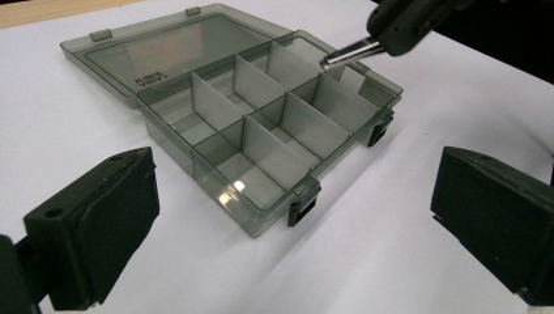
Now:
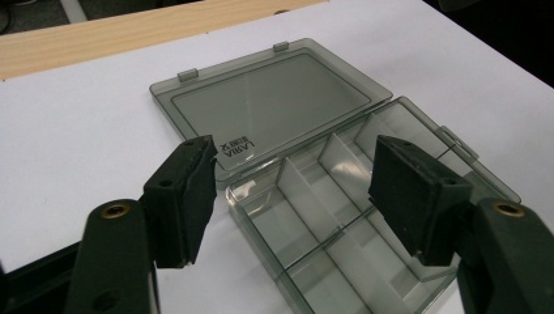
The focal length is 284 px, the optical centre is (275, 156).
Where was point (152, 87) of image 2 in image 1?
[63, 44]
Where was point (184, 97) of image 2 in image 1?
[99, 52]
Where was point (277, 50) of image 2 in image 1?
[189, 14]
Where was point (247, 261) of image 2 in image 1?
[169, 169]
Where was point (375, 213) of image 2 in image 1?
[286, 120]
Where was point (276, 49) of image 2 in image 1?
[188, 12]
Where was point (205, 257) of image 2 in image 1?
hidden
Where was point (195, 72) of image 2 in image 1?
[108, 32]
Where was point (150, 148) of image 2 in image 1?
[65, 94]
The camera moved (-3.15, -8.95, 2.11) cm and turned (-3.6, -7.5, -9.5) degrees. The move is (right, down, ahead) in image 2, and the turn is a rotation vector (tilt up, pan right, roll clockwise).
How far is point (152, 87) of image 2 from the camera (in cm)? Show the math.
Match in image 1: (63, 44)
Lens distortion: small
Corrected for the turn = (63, 44) rotated by (3.6, 7.5, 9.5) degrees = (132, 4)
Parallax in y = 4 - 87 = -83 px
Pixels from centre = 4 - 156 = -152 px
Depth = (focal length · move down - pixels from centre · move ahead) / parallax = (284 · (-8.95) - (-152) · 2.11) / (-83) = (-2541.8 - (-320.72)) / (-83) = -2221.08 / (-83) = 26.8 cm
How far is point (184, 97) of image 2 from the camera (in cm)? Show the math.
Match in image 1: (99, 52)
Lens distortion: small
Corrected for the turn = (99, 52) rotated by (3.6, 7.5, 9.5) degrees = (162, 15)
Parallax in y = 15 - 97 = -82 px
Pixels from centre = 15 - 156 = -141 px
Depth = (focal length · move down - pixels from centre · move ahead) / parallax = (284 · (-8.95) - (-141) · 2.11) / (-82) = (-2541.8 - (-297.51)) / (-82) = -2244.29 / (-82) = 27.4 cm
